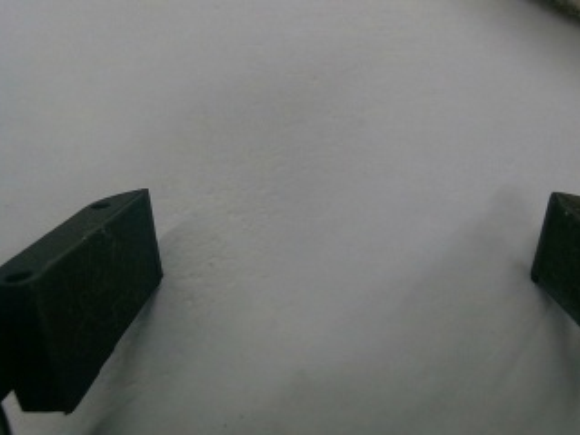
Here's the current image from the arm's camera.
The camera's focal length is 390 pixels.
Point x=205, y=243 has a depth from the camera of 10.1 cm.
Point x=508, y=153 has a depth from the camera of 10.9 cm.
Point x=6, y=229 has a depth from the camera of 10.4 cm.
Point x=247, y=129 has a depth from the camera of 11.5 cm.
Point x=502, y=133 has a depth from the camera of 11.2 cm.
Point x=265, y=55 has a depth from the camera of 12.6 cm.
